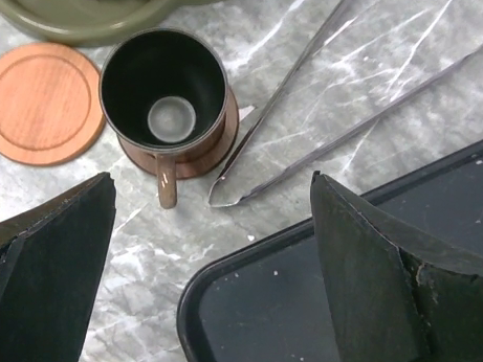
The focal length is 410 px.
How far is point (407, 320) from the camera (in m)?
0.069
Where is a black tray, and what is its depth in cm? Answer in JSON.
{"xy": [255, 325], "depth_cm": 28.6}
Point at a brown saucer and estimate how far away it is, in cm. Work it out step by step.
Pixel: (41, 116)
Edge pixels: (32, 44), (46, 165)
Span in pixels = √((46 - 32)² + (165 - 44)²) = 122 px
Actual span ≈ 8.9 cm
Distance = focal length · actual span / span in pixels = 410 · 8.9 / 122 = 29.9 cm
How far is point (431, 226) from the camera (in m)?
0.311
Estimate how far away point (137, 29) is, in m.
0.307
